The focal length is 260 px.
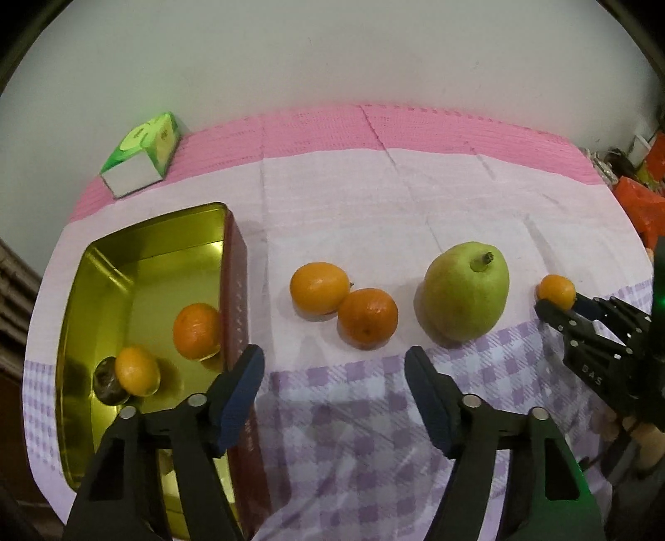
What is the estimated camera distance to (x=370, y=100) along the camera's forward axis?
34.3cm

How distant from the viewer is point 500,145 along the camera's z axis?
0.315m

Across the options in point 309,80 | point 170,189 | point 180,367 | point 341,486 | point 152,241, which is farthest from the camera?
point 309,80

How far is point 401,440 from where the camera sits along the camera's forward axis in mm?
139

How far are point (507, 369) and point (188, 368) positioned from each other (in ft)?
0.799

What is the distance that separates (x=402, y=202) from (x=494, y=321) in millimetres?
147

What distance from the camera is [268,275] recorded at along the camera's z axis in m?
0.199

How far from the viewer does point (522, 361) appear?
0.159m

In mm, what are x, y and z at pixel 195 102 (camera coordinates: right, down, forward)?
(-217, -284, 289)

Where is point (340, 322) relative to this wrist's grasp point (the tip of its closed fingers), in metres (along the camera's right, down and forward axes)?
(0.005, -0.009, 0.033)

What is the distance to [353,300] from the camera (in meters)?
0.155

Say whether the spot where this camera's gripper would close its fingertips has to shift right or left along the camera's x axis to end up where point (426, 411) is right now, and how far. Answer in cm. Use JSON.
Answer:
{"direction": "right", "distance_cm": 3.5}

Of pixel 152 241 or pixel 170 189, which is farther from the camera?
pixel 170 189

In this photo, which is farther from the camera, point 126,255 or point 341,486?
point 126,255

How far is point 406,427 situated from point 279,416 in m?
0.084

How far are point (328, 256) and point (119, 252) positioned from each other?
209 mm

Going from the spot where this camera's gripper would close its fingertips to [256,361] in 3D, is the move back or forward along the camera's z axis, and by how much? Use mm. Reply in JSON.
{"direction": "back", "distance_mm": 28}

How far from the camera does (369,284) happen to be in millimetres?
194

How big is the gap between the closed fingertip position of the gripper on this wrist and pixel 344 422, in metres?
0.058

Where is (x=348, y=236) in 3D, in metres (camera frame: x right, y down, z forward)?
(0.014, -0.038, 0.216)

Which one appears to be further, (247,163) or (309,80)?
(309,80)

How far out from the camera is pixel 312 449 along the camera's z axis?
137 millimetres

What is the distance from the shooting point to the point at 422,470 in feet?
0.416

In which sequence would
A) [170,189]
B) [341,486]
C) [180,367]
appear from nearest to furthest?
[341,486]
[180,367]
[170,189]

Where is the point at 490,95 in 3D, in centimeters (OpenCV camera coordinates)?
(30.1, -35.4, 31.8)

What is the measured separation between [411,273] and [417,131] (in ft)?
0.816

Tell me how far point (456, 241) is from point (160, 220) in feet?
0.859
